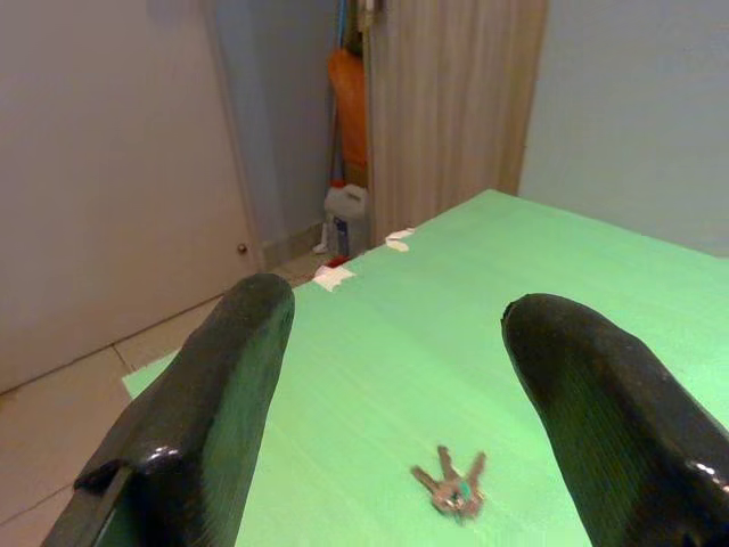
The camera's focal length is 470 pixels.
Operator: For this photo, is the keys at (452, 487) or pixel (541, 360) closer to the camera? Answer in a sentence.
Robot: The keys at (452, 487) and pixel (541, 360) differ in depth, and the closer of them is pixel (541, 360).
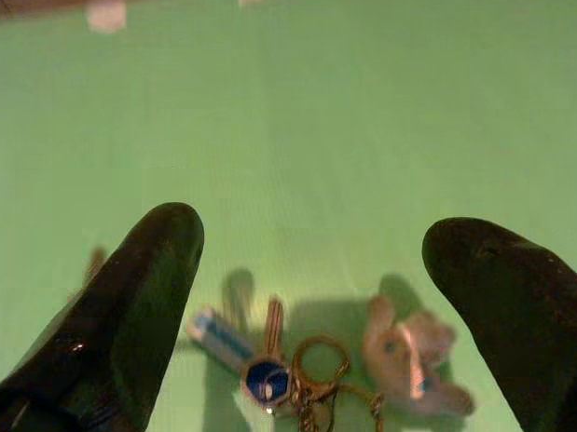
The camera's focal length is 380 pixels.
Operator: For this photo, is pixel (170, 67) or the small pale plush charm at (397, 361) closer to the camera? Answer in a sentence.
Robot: Pixel (170, 67) and the small pale plush charm at (397, 361) differ in depth, and the closer of them is the small pale plush charm at (397, 361).
